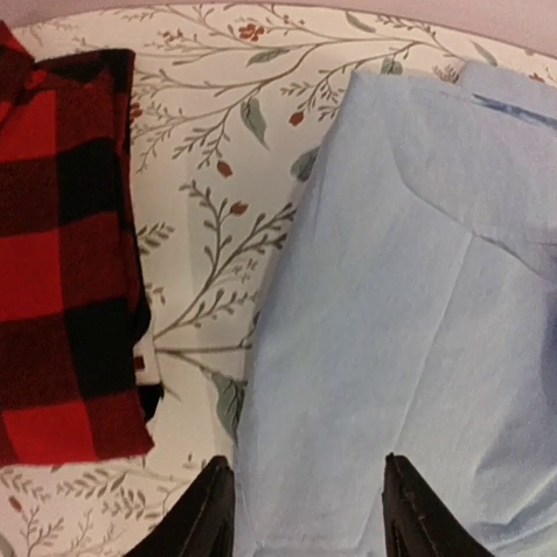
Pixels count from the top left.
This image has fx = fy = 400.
* **gripper-frame offset to the plaid shirt located at (43,308):** 0.11 m to the left / 0.01 m up / 0.06 m forward
* **the blue cloth located at (473,314) from gripper fingertips:** 0.15 m
